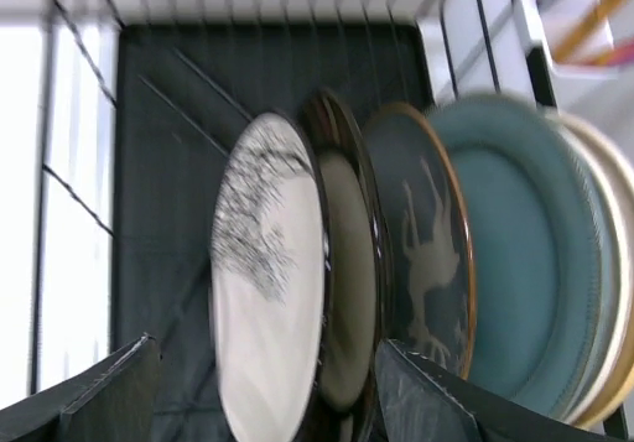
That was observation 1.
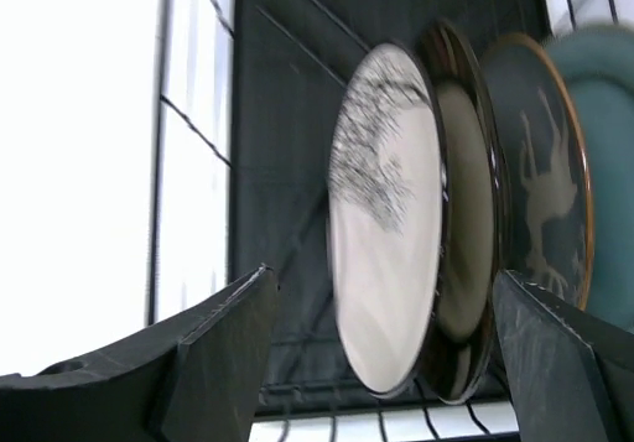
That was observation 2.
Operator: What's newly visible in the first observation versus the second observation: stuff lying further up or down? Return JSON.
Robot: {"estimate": "up"}
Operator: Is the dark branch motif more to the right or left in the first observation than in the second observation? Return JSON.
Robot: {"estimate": "left"}
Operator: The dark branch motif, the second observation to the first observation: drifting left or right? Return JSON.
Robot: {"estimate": "left"}
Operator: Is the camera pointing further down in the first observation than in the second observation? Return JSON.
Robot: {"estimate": "no"}
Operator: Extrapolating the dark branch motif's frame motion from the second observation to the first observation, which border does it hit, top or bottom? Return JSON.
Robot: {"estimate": "bottom"}
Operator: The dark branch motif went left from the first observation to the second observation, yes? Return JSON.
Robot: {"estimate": "no"}
